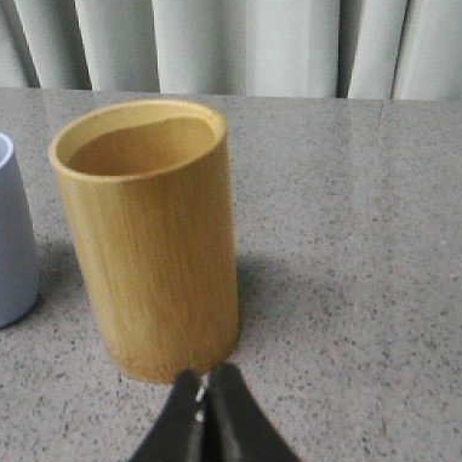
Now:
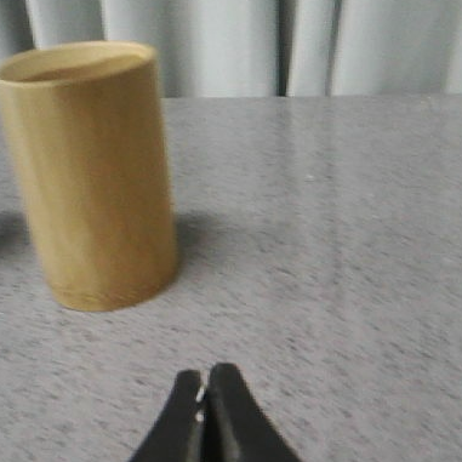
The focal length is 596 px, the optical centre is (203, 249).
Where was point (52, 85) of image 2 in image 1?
[118, 180]
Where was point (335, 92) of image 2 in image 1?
[400, 96]
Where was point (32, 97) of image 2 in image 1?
[96, 191]
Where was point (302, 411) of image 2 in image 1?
out of view
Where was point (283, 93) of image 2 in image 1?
[342, 95]
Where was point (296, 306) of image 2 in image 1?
[367, 391]
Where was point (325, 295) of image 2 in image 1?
[398, 379]
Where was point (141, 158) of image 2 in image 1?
[211, 244]
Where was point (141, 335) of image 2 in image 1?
hidden
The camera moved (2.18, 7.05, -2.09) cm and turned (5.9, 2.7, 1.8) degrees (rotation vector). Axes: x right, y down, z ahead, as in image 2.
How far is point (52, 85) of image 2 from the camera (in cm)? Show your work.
Match in image 1: (118, 180)
Lens distortion: small
Corrected for the turn = (118, 180) rotated by (-5.9, -2.7, -1.8) degrees = (89, 245)
Parallax in y = 245 - 85 = 160 px
Pixels from centre = 245 - 249 = -4 px
Depth = (focal length × move down - pixels from centre × move ahead) / parallax = (596 × 7.05 - (-4) × (-2.09)) / 160 = (4201.8 - 8.36) / 160 = 4193.44 / 160 = 26.2 cm
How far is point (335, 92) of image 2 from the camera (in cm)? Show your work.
Match in image 1: (400, 96)
Lens distortion: small
Corrected for the turn = (400, 96) rotated by (-5.9, -2.7, -1.8) degrees = (362, 156)
Parallax in y = 156 - 92 = 64 px
Pixels from centre = 156 - 249 = -93 px
Depth = (focal length × move down - pixels from centre × move ahead) / parallax = (596 × 7.05 - (-93) × (-2.09)) / 64 = (4201.8 - 194.37) / 64 = 4007.43 / 64 = 62.6 cm
